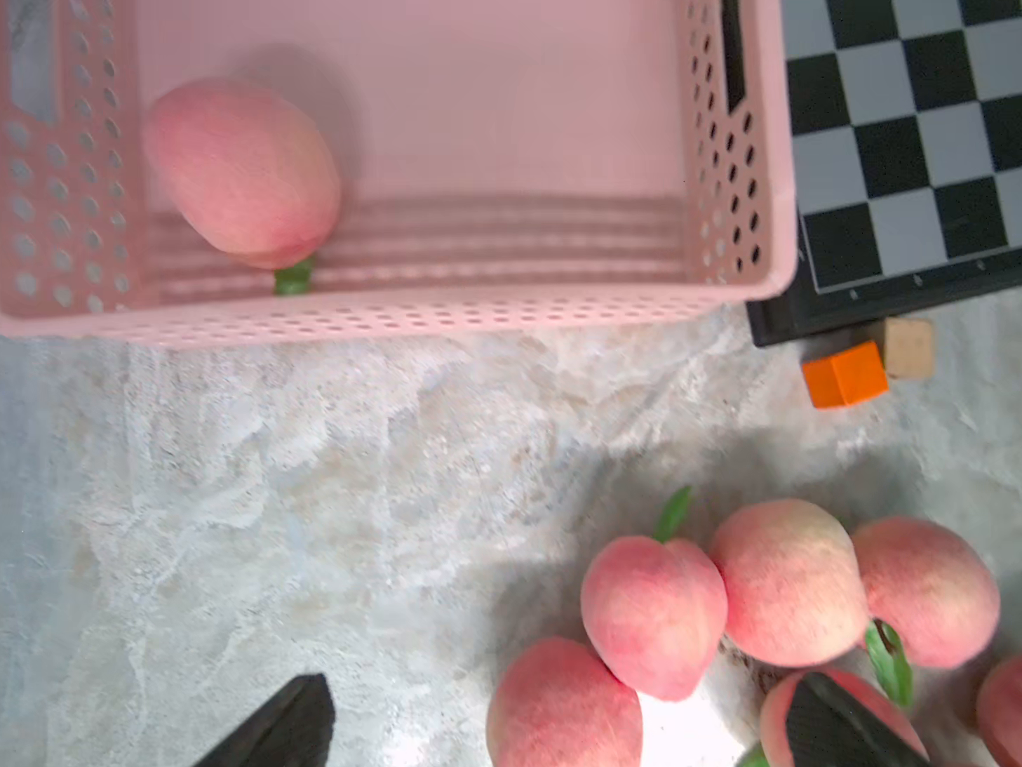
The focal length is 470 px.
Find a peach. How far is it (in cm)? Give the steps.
Location: (565, 718)
Endpoints: (489, 707), (640, 758)
Size in pixels = sqrt((640 - 489)**2 + (758 - 707)**2) = 159 px
True size ~ 7.7 cm
Depth = focal length * true size / size in pixels = 470 * 7.7 / 159 = 22.8 cm
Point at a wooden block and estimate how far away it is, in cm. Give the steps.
Location: (907, 335)
Endpoints: (882, 348), (935, 348)
Size in pixels = 935 - 882 = 53 px
True size ~ 3.3 cm
Depth = focal length * true size / size in pixels = 470 * 3.3 / 53 = 29.3 cm
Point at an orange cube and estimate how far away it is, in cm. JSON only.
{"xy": [846, 379], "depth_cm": 27.5}
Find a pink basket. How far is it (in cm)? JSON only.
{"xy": [560, 183], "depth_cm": 28.3}
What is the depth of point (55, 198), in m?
0.205
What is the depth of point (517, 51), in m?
0.281
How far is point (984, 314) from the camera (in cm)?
31.2
